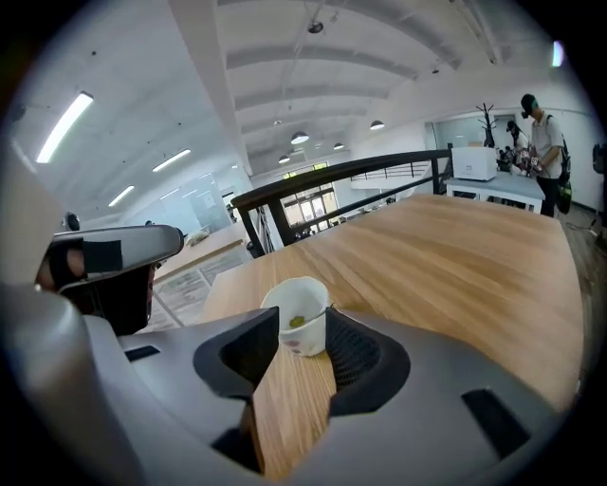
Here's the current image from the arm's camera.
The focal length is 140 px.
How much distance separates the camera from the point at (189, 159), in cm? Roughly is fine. 339
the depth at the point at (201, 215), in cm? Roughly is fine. 423
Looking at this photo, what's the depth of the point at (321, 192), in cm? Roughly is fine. 672
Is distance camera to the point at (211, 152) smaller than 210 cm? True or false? false
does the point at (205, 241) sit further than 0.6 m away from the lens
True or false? true
